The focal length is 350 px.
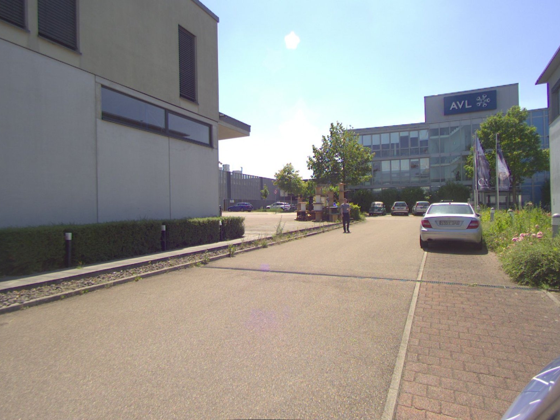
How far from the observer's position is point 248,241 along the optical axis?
1242 centimetres

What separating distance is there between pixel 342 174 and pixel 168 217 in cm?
3126

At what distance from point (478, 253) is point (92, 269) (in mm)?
9665

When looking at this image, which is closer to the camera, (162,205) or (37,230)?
(37,230)

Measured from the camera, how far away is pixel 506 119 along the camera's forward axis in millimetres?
34641

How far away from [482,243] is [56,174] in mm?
12042

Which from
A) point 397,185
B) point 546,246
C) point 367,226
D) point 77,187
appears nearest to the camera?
point 546,246

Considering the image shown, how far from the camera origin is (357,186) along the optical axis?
158ft

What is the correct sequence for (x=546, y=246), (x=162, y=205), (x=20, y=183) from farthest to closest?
(x=162, y=205) > (x=20, y=183) > (x=546, y=246)

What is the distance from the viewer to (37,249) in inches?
266

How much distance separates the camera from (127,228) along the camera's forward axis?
28.8 ft

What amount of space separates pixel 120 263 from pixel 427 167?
4495cm

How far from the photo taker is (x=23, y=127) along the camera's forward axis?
767 cm

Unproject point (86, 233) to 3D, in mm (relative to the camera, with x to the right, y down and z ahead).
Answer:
(-4380, 508, 7691)

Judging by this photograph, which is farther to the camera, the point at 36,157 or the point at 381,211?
the point at 381,211

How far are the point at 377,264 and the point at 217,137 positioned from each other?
1213cm

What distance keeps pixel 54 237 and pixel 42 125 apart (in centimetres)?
284

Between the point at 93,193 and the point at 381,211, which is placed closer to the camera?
the point at 93,193

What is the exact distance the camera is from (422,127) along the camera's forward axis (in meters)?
46.0

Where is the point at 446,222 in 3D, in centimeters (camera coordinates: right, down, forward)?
(498, 35, 1065)

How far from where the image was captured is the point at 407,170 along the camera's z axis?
153 ft

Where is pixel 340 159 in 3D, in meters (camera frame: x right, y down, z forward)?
(6.89, -5.60, 39.79)

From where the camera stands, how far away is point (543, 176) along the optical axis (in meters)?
41.1
